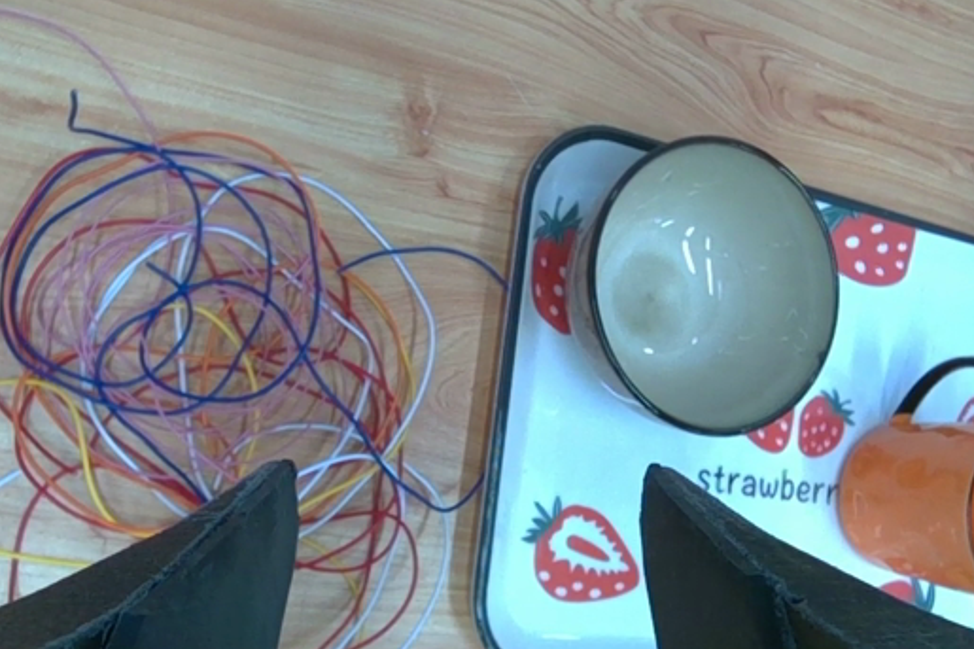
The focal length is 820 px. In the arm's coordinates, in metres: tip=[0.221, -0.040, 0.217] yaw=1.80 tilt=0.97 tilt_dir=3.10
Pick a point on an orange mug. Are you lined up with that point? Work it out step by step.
Orange mug: at (961, 492)
Going straight down, the gripper lands at: (290, 441)
Gap right in the picture ≈ 0.300 m
Gap up in the picture ≈ -0.021 m
Picture right, in the arm's axes = (cos(yaw), sin(yaw)) = (cos(1.80), sin(1.80)) = (-0.227, 0.974)
Picture up, in the arm's axes = (-sin(yaw), cos(yaw)) = (-0.974, -0.227)
Move = gap right · picture right + gap up · picture up = 0.300 · (-0.227, 0.974) + (-0.021) · (-0.974, -0.227) = (-0.048, 0.297) m
New position = tip + move = (0.221, -0.040) + (-0.048, 0.297) = (0.173, 0.257) m
Length of the move = √((-0.048)² + 0.297²) = 0.301 m
Lined up (within 0.02 m)? 0.301 ≥ 0.02, so no
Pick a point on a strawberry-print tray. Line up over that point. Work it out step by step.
Strawberry-print tray: at (939, 299)
Going straight down, the gripper lands at: (290, 441)
Gap right in the picture ≈ 0.382 m
Gap up in the picture ≈ 0.085 m
Picture right, in the arm's axes = (cos(yaw), sin(yaw)) = (cos(1.80), sin(1.80)) = (-0.227, 0.974)
Picture up, in the arm's axes = (-sin(yaw), cos(yaw)) = (-0.974, -0.227)
Move = gap right · picture right + gap up · picture up = 0.382 · (-0.227, 0.974) + 0.085 · (-0.974, -0.227) = (-0.170, 0.353) m
New position = tip + move = (0.221, -0.040) + (-0.170, 0.353) = (0.051, 0.313) m
Length of the move = √((-0.170)² + 0.353²) = 0.392 m
Already lined up (within 0.02 m)? 0.392 ≥ 0.02, so no
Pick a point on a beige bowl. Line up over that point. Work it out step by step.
Beige bowl: at (704, 260)
Going straight down, the gripper lands at: (290, 441)
Gap right in the picture ≈ 0.193 m
Gap up in the picture ≈ 0.089 m
Picture right, in the arm's axes = (cos(yaw), sin(yaw)) = (cos(1.80), sin(1.80)) = (-0.227, 0.974)
Picture up, in the arm's axes = (-sin(yaw), cos(yaw)) = (-0.974, -0.227)
Move = gap right · picture right + gap up · picture up = 0.193 · (-0.227, 0.974) + 0.089 · (-0.974, -0.227) = (-0.130, 0.168) m
New position = tip + move = (0.221, -0.040) + (-0.130, 0.168) = (0.091, 0.128) m
Length of the move = √((-0.130)² + 0.168²) = 0.212 m
Already lined up (within 0.02 m)? 0.212 ≥ 0.02, so no
